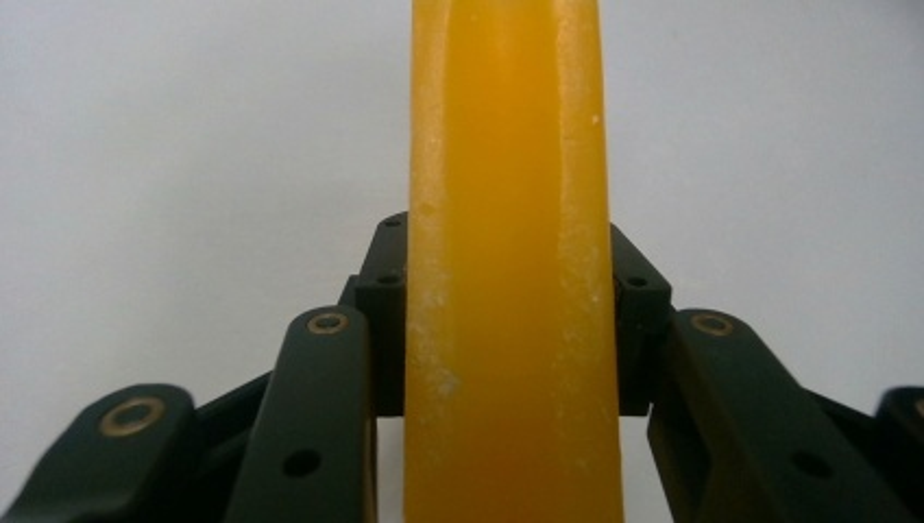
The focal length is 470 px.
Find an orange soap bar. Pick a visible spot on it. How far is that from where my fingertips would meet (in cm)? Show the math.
Where the fingertips would meet: at (483, 241), depth: about 10.8 cm
Orange soap bar: at (511, 408), depth: about 7.1 cm
Ahead = object depth - fingertip depth = 7.1 - 10.8 = -3.7 cm
Right of the fingertips: about 0.3 cm
Down from the fingertips: about 2.7 cm
Distance = sqrt(ahead^2 + right^2 + down^2) = sqrt((-3.7)^2 + 0.3^2 + 2.7^2) = 4.6 cm
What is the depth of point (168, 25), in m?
0.174
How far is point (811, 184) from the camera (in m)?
0.184
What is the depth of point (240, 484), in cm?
4.9
